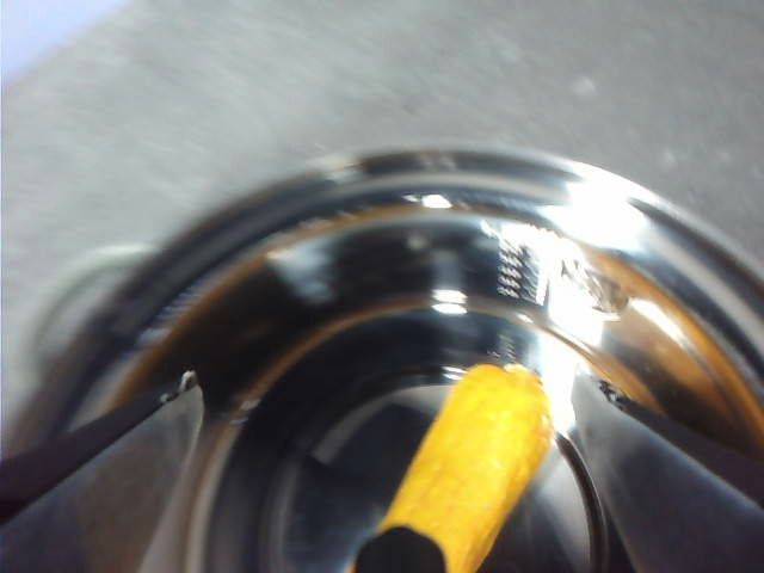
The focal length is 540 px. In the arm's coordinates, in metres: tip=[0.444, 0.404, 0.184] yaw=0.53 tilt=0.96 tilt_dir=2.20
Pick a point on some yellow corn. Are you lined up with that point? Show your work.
Yellow corn: pixel (478, 467)
Spot straight below the gripper: (416, 462)
Offset right in the picture ≈ 0.022 m
Offset up in the picture ≈ -0.004 m
Picture right, in the arm's axes = (cos(yaw), sin(yaw)) = (cos(0.53), sin(0.53)) = (0.863, 0.506)
Picture up, in the arm's axes = (-sin(yaw), cos(yaw)) = (-0.506, 0.863)
Move = offset right * picture right + offset up * picture up = 0.022 * (0.863, 0.506) + (-0.004) * (-0.506, 0.863) = (0.021, 0.008) m
Goal = tip + move = (0.444, 0.404) + (0.021, 0.008) = (0.465, 0.412) m
Length of the move = sqrt(0.021^2 + 0.008^2) = 0.022 m
Lined up (within 0.02 m)? 0.022 >= 0.02, so no
